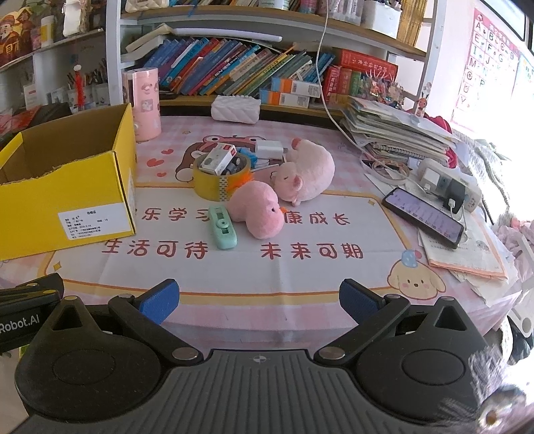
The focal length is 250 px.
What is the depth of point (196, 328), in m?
0.214
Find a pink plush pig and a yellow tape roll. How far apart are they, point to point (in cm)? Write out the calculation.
Pink plush pig: pixel (306, 174), depth ≈ 34.0 cm
Yellow tape roll: pixel (212, 187), depth ≈ 34.5 cm
Difference in the image plane ≈ 13.4 cm
Depth difference = 34.5 − 34.0 = 0.5 cm
Distance = √(difference in the image plane² + depth difference²) = √(13.4² + 0.5²) = 13.4 cm
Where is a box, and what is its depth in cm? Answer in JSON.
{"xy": [279, 85], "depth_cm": 63.5}
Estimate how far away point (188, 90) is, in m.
0.680
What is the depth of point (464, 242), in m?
0.332
